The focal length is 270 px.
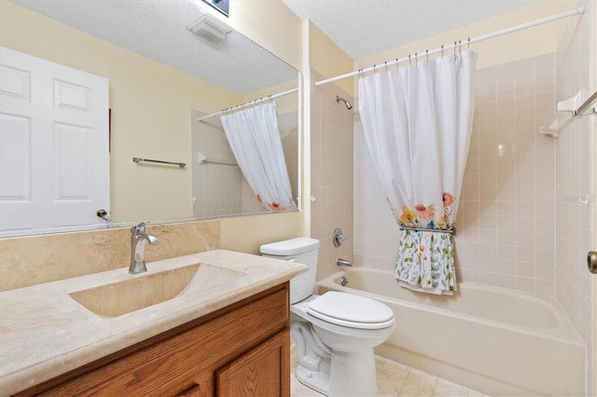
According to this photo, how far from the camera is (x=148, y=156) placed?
1098 mm

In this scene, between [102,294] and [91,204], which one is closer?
[102,294]

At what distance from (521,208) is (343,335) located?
5.25 feet

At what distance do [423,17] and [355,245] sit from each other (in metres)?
1.90

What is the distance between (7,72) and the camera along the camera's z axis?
0.77 meters

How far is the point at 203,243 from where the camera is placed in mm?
1236

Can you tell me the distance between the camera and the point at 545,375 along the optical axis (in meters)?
1.30

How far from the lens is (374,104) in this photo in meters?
1.97

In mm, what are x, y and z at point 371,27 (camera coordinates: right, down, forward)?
(550, -1286, 2018)

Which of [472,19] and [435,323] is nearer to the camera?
[435,323]

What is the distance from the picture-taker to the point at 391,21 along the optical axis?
1.95 meters

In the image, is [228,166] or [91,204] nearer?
[91,204]

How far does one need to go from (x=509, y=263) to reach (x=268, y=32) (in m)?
2.29

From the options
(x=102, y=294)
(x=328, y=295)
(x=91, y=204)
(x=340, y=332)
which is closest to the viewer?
(x=102, y=294)

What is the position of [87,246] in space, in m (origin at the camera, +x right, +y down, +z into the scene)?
(-0.70, 0.16, 0.89)

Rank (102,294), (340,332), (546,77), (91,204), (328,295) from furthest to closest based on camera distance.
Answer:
1. (546,77)
2. (328,295)
3. (340,332)
4. (91,204)
5. (102,294)

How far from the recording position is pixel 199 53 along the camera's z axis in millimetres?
1304

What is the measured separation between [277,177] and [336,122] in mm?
864

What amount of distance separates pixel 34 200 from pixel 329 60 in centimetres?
210

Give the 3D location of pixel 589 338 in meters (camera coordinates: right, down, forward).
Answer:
(1.27, 0.61, 1.18)

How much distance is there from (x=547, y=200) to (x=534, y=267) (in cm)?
47

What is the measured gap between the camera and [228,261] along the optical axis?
105 centimetres

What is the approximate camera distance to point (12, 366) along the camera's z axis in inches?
15.4
